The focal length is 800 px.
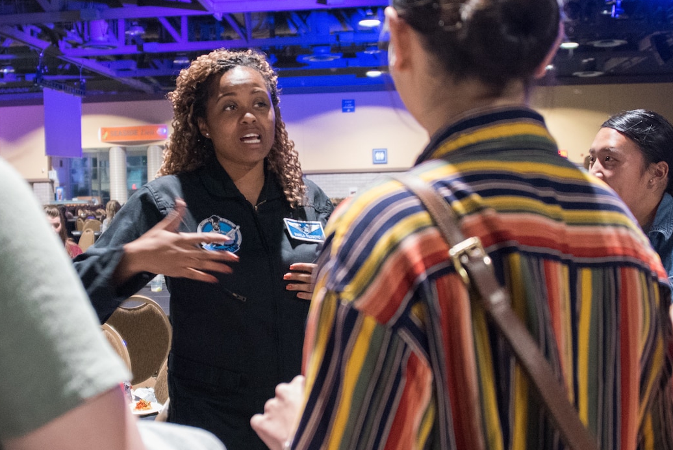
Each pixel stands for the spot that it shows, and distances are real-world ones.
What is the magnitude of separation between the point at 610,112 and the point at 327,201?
1343cm

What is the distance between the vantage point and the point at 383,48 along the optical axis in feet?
4.21

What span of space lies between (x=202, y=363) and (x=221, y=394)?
0.35ft

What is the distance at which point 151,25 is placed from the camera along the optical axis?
13739 millimetres

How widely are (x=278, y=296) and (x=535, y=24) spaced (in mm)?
1527

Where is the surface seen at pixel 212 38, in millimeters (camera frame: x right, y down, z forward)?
(-2192, -3293, 13976)

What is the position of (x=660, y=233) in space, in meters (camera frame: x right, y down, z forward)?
(1.27, 0.03, 3.35)

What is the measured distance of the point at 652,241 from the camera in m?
3.35

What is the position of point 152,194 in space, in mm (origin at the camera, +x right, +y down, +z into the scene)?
(-587, -98, 2504)

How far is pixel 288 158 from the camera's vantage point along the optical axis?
2.78 metres

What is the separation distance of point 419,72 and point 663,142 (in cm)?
244

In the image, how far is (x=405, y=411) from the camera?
3.19 ft

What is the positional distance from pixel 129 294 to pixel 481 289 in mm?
1351

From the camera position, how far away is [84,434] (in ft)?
2.33

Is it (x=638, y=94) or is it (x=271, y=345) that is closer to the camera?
(x=271, y=345)

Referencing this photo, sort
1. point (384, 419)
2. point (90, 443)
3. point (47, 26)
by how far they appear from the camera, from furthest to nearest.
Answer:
1. point (47, 26)
2. point (384, 419)
3. point (90, 443)

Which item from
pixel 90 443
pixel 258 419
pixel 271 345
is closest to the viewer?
pixel 90 443

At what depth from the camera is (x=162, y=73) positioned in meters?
15.2

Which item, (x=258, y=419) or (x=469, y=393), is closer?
(x=469, y=393)

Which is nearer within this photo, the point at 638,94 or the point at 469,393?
the point at 469,393

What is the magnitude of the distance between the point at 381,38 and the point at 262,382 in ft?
4.50

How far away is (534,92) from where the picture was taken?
119 cm

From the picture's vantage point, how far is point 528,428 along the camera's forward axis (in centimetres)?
105
